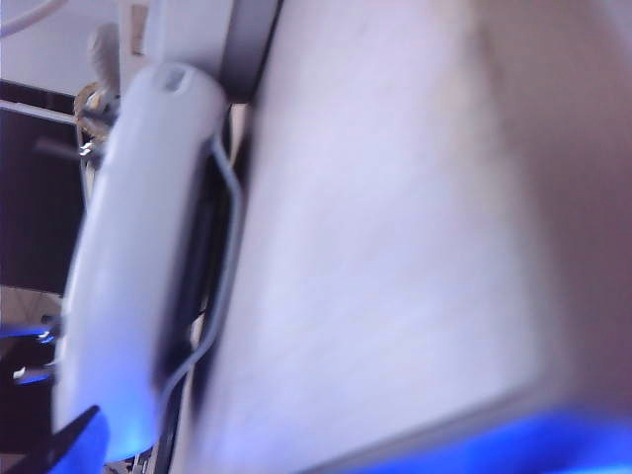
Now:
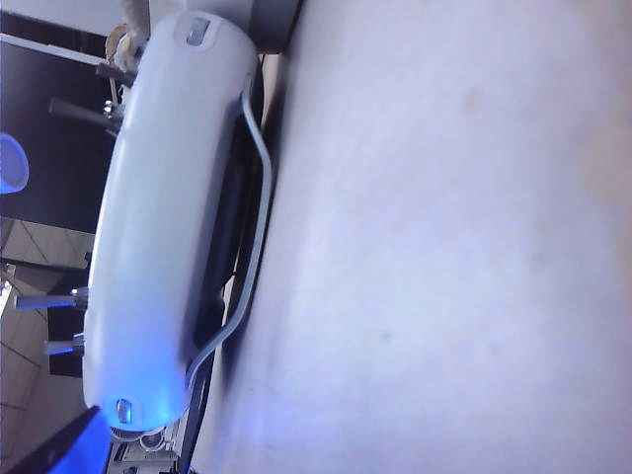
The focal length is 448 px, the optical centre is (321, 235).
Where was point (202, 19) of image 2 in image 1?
[178, 69]
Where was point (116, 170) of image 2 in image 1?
[95, 201]
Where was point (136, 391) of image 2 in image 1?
[110, 415]
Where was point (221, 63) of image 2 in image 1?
[195, 107]
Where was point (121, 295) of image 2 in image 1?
[98, 318]
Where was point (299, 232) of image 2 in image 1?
[269, 238]
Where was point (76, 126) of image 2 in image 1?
[40, 181]
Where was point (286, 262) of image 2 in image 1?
[258, 268]
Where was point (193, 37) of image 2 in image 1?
[170, 84]
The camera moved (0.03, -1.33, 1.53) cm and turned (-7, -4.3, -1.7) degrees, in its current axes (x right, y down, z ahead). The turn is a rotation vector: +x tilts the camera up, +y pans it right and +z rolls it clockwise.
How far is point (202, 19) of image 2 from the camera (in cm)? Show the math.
In image 1: (178, 69)
Lens distortion: small
With the camera's turn undone = (178, 69) rotated by (7, 4.3, 1.7) degrees = (213, 4)
Disparity in y = 4 - 19 = -15 px
Pixels from centre = 4 - 235 = -231 px
Depth = (focal length * move down - pixels from centre * move ahead) / disparity = (448 * (-1.33) - (-231) * 1.53) / (-15) = (-595.84 - (-353.43)) / (-15) = -242.41 / (-15) = 16.2 cm
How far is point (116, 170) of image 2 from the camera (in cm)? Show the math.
In image 1: (95, 201)
Lens distortion: small
With the camera's turn undone = (95, 201) rotated by (7, 4.3, 1.7) degrees = (134, 141)
Disparity in y = 141 - 170 = -29 px
Pixels from centre = 141 - 235 = -94 px
Depth = (focal length * move down - pixels from centre * move ahead) / disparity = (448 * (-1.33) - (-94) * 1.53) / (-29) = (-595.84 - (-143.82)) / (-29) = -452.02 / (-29) = 15.6 cm
